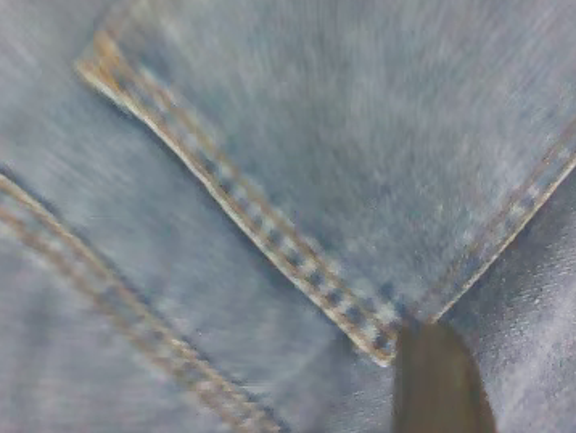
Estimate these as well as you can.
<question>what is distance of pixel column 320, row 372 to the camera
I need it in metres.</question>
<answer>The depth is 0.278 metres.</answer>
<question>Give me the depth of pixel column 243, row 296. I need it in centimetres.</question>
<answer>The camera is 27.3 centimetres from pixel column 243, row 296.</answer>
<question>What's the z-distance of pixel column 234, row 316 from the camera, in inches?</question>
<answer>10.8 inches.</answer>
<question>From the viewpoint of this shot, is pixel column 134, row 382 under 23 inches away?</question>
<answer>yes</answer>
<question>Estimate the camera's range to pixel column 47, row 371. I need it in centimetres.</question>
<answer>Maybe 27.2 centimetres.</answer>
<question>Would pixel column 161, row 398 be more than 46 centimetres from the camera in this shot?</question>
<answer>no</answer>
